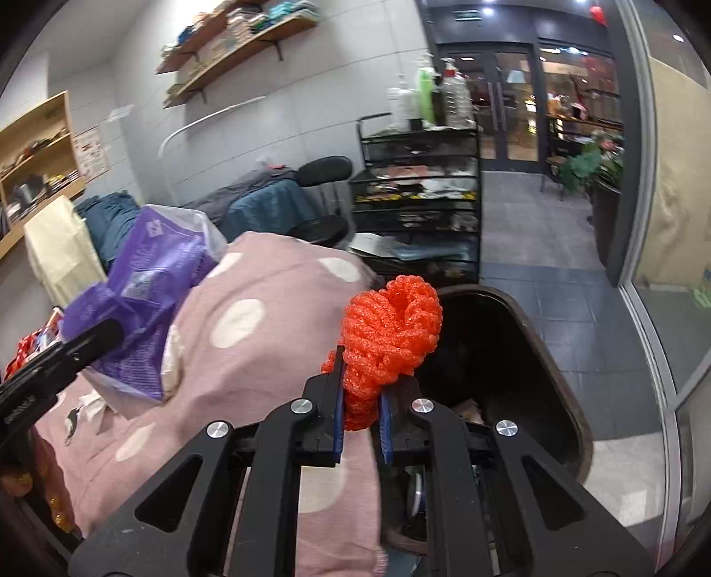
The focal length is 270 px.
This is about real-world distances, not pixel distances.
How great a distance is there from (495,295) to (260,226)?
3.261ft

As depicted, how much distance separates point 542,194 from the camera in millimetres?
2577

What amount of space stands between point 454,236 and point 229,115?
5.018ft

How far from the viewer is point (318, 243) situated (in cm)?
109.4

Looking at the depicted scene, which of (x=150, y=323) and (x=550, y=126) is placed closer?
(x=150, y=323)

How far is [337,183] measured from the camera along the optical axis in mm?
1312

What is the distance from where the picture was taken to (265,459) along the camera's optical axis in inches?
2.22

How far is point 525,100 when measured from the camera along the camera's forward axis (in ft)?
8.920

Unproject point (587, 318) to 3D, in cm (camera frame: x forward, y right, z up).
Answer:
(96.3, 108.2, -14.8)

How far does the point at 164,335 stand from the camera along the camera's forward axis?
0.137 m

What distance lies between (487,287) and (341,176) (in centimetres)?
104.3

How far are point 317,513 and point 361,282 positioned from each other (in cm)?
34.1

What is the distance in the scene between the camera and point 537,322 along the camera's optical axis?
3.462ft

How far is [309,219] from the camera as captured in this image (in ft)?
4.514

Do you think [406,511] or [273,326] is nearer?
[273,326]

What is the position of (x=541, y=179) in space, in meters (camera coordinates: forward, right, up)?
(2.813, 2.385, 1.413)

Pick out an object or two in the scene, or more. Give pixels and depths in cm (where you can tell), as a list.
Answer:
- black trash bin [551, 368]: 21.8 cm
- orange foam net [391, 328]

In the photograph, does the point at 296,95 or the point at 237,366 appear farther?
the point at 296,95
